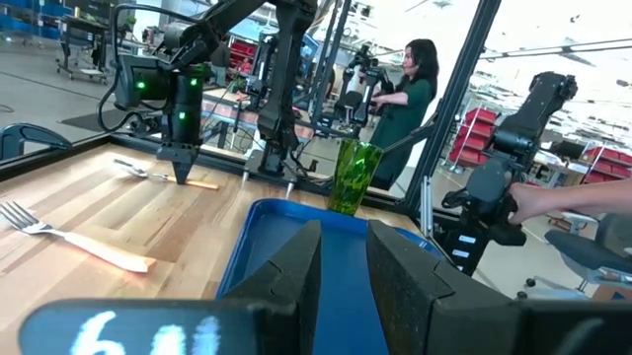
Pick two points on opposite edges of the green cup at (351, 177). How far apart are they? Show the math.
True span ≈ 7.7 cm
Opposite edges: (335, 173), (370, 182)
Span in the image = √((370 - 335)² + (182 - 173)²) = 36 px
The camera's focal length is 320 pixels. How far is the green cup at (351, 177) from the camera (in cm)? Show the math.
Distance = focal length × true span / span in the image = 320 × 7.7 / 36 = 68.4 cm
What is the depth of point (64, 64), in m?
4.828
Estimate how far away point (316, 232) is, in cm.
9.5
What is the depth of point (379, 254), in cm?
8.8
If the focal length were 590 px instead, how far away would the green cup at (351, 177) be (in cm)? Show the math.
Distance = focal length × true span / span in the image = 590 × 7.7 / 36 = 126.2 cm
